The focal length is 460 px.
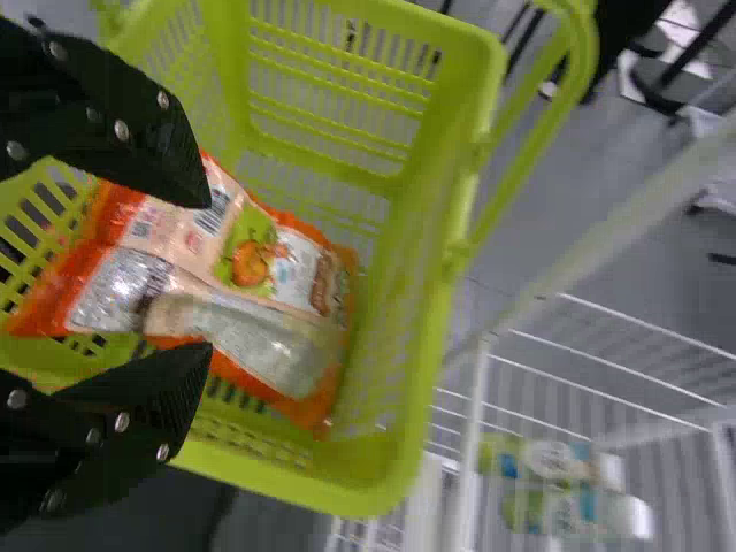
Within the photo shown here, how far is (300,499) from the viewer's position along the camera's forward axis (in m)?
0.206

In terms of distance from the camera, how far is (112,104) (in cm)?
10.1

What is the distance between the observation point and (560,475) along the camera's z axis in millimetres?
502

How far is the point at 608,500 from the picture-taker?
1.507 ft

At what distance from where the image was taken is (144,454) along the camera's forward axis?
0.475ft

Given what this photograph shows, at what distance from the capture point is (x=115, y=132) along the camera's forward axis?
0.102 metres

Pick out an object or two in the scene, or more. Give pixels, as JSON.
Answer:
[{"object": "bag", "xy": [248, 289]}]

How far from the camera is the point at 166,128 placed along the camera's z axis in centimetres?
12.2
